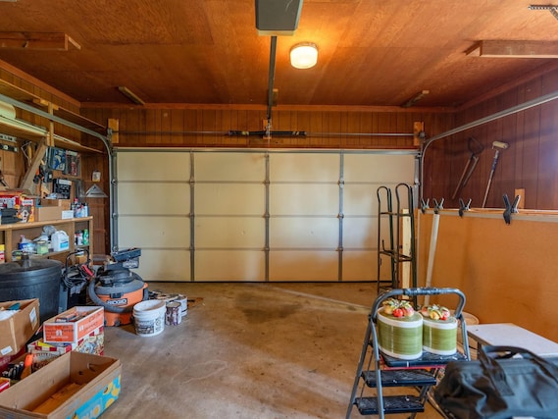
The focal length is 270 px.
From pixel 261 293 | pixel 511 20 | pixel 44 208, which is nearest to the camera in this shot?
pixel 511 20

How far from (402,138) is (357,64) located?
195 centimetres

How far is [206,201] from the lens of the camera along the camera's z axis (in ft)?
14.0

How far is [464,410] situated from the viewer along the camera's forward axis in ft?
2.96

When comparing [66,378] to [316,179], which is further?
[316,179]

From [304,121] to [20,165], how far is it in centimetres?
378

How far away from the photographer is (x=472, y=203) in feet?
13.8

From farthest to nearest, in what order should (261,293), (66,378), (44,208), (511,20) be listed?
(261,293) > (44,208) > (511,20) > (66,378)

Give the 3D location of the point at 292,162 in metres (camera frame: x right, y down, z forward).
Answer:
(0.21, -0.74, 4.30)

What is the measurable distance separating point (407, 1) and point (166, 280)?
4411mm

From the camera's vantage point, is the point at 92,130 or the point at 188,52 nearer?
the point at 188,52

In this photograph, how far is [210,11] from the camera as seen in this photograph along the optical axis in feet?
6.91

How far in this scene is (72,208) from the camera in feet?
11.6

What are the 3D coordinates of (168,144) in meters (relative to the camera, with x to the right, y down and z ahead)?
(-1.78, -1.04, 4.30)

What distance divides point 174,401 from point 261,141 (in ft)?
11.7

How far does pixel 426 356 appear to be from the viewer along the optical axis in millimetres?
1287

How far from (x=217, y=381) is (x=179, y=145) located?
345 centimetres

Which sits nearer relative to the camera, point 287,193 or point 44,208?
point 44,208

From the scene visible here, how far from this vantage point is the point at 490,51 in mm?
2630

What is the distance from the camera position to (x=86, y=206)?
3.84 m

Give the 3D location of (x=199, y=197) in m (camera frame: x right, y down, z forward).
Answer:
(-1.26, -0.19, 4.25)

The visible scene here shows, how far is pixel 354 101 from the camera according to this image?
13.9 ft

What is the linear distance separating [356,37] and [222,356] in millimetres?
3034
